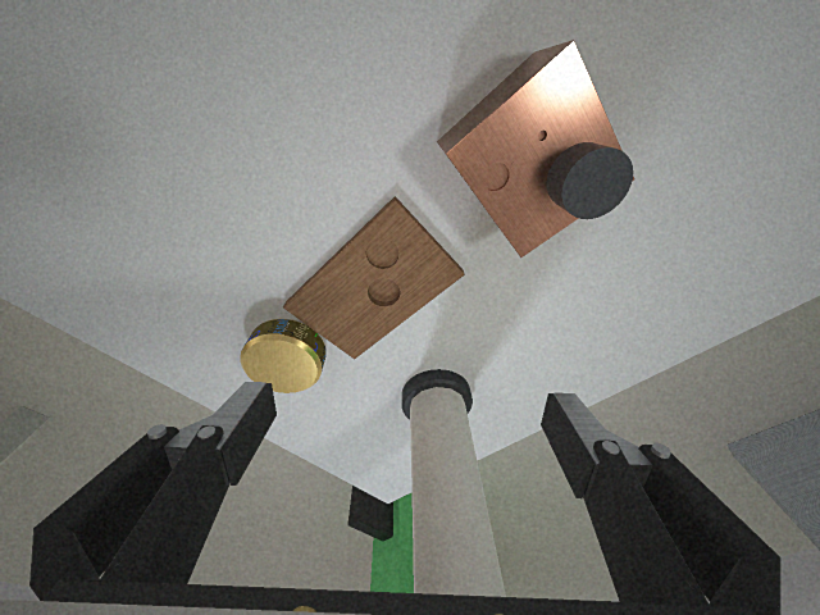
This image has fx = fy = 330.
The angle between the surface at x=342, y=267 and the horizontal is 0 deg.
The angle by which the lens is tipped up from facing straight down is 33 deg.
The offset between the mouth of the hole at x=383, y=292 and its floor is 0.9 centimetres.
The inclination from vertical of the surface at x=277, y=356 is 90 deg.
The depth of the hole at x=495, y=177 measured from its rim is 0.3 centimetres.
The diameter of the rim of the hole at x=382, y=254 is 3.1 centimetres.
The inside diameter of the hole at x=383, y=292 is 3.3 centimetres.
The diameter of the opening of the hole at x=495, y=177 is 1.8 centimetres.
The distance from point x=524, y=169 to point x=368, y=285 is 17.1 centimetres.
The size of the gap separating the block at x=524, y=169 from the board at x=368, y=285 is 5.1 centimetres.
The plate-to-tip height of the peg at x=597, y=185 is 2.5 centimetres.
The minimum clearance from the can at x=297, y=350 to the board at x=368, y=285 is 0.5 centimetres.
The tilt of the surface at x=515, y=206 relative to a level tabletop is 0 deg.
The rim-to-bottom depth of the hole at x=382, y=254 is 0.5 centimetres.
